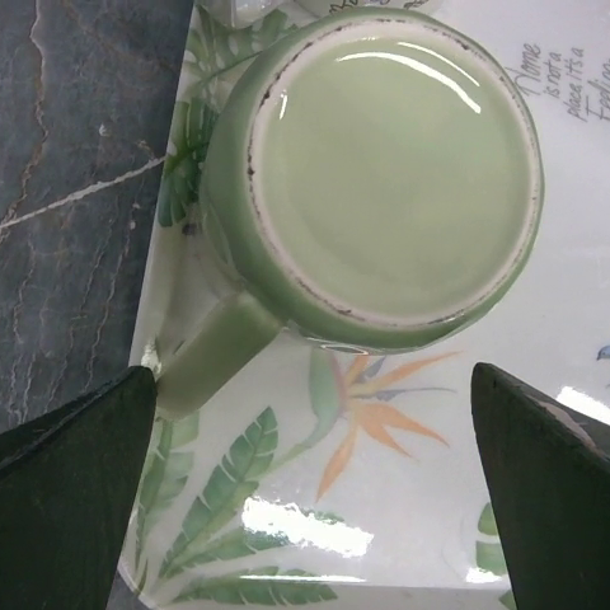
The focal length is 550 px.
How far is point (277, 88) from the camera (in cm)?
11.6
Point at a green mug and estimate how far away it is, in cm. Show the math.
Location: (374, 178)
Edges: (281, 40), (370, 352)
Size in pixels = sqrt((370 - 281)**2 + (352 - 40)**2) = 324 px
Real size ~ 7.1 cm
Depth = focal length * real size / size in pixels = 550 * 7.1 / 324 = 12.1 cm
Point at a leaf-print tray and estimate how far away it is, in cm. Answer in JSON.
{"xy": [314, 498], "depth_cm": 21.1}
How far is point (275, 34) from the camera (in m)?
0.205
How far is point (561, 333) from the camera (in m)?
0.238
